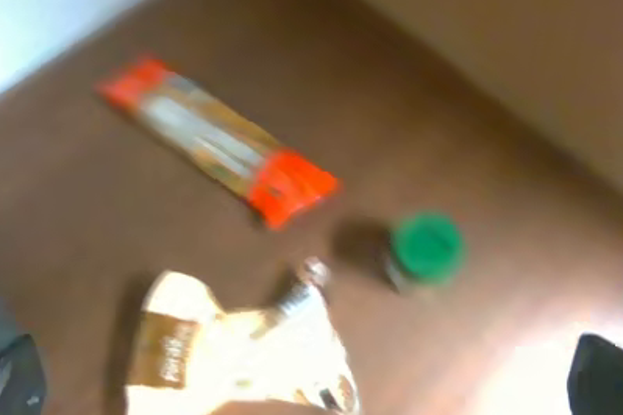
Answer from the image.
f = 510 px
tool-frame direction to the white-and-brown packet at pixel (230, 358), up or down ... down
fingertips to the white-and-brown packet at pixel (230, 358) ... 420 millimeters
